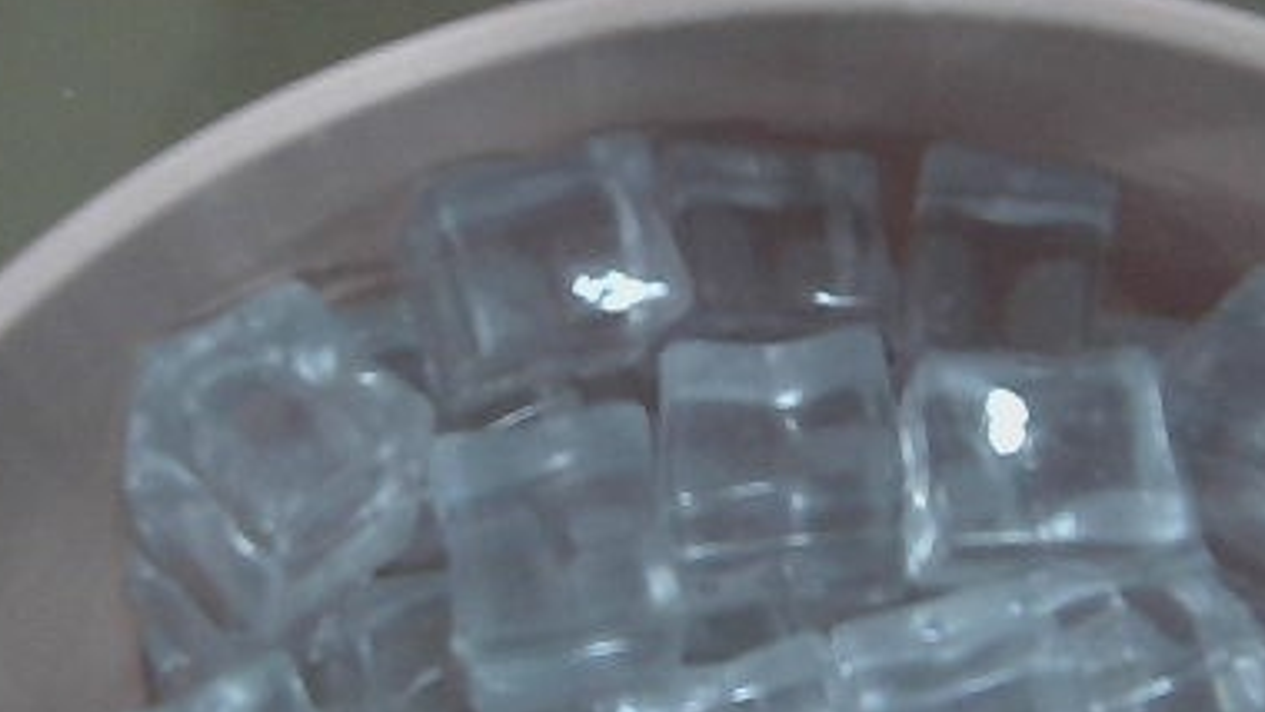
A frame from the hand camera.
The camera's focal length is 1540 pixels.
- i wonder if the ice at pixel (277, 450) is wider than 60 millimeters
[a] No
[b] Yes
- a
